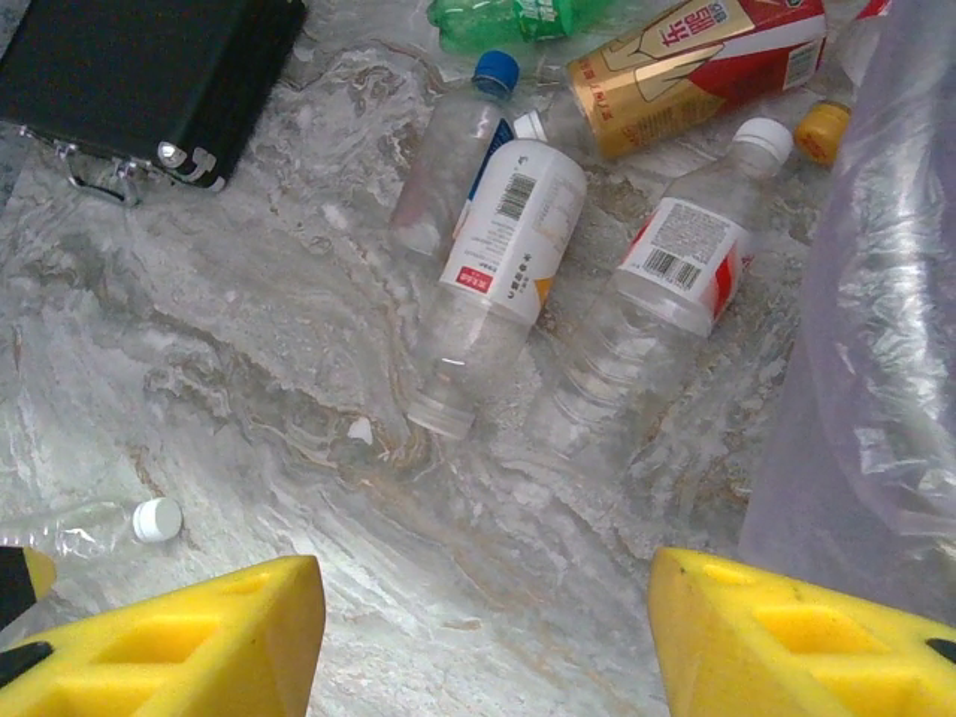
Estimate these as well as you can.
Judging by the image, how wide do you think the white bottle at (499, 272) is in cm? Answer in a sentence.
Side to side, the width of the white bottle at (499, 272) is about 6.3 cm.

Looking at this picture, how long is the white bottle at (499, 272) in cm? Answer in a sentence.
Lengthwise, the white bottle at (499, 272) comes in at around 18.2 cm.

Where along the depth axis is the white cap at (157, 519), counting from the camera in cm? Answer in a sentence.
The distance from the camera to the white cap at (157, 519) is 45.8 cm.

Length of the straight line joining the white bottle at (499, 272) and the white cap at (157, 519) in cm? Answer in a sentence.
The real-world distance between the white bottle at (499, 272) and the white cap at (157, 519) is approximately 34.1 cm.

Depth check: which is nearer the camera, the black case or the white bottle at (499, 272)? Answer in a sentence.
Between the white bottle at (499, 272) and the black case, the nearer to the camera turns out to be the white bottle.

